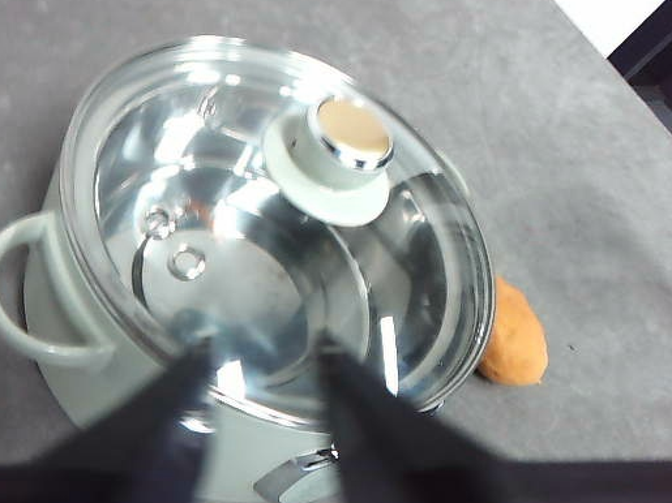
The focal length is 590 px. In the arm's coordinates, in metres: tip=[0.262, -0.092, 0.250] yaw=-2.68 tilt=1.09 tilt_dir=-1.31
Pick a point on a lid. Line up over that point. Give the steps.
Lid: pixel (270, 223)
Spot straight below the gripper: below the image
Error right in the image ≈ 0.082 m
Error up in the image ≈ 0.230 m
Image right, in the arm's axes = (cos(yaw), sin(yaw)) = (cos(-2.68), sin(-2.68)) = (-0.895, -0.445)
Image up, in the arm's axes = (-sin(yaw), cos(yaw)) = (0.445, -0.895)
Move = error right × image right + error up × image up = 0.082 × (-0.895, -0.445) + 0.230 × (0.445, -0.895) = (0.029, -0.242) m
New position = tip + move = (0.262, -0.092) + (0.029, -0.242) = (0.291, -0.334) m
Length of the move = √(0.029² + (-0.242)²) = 0.244 m
Lined up already (within 0.02 m)? 0.244 ≥ 0.02, so no
